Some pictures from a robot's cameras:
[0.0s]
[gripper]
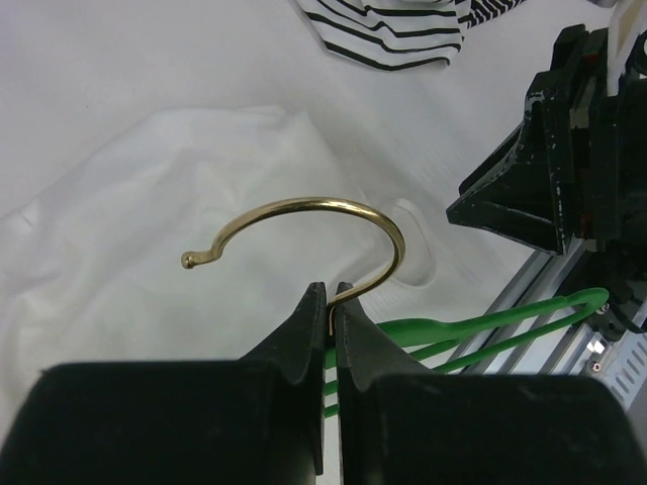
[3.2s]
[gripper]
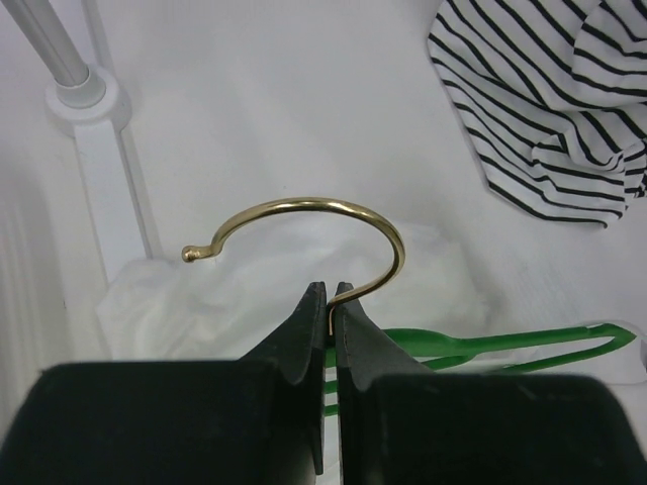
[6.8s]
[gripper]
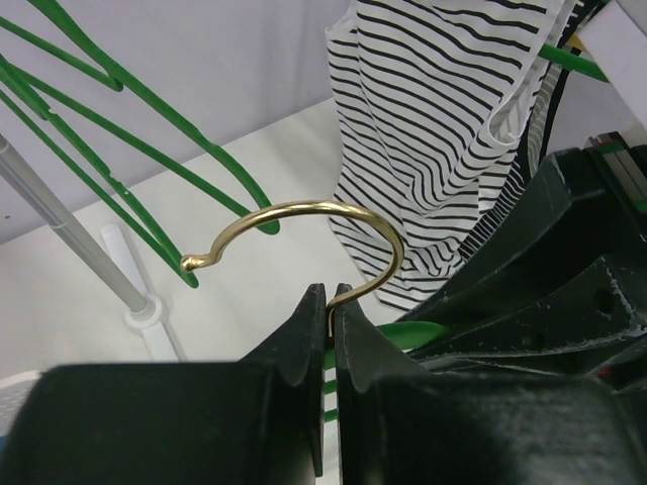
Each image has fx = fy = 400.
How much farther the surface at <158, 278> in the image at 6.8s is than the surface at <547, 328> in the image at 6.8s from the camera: 51 cm.
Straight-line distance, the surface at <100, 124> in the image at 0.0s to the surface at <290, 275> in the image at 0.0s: 17 cm.
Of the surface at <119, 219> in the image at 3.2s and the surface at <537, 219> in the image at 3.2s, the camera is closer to the surface at <119, 219> in the image at 3.2s.
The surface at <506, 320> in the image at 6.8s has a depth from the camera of 15 cm.
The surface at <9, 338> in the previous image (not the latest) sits 28 cm from the camera.
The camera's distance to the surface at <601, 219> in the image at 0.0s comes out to 19 cm.
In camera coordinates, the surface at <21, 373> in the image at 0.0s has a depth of 23 cm.
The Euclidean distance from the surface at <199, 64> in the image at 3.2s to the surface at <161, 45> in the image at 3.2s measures 4 cm.
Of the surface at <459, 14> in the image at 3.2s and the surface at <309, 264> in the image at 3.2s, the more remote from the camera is the surface at <459, 14> in the image at 3.2s.
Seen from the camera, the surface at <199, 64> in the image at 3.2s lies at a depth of 37 cm.
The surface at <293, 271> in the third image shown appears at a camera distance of 65 cm.
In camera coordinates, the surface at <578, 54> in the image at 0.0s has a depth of 18 cm.
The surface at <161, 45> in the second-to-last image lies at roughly 37 cm from the camera.
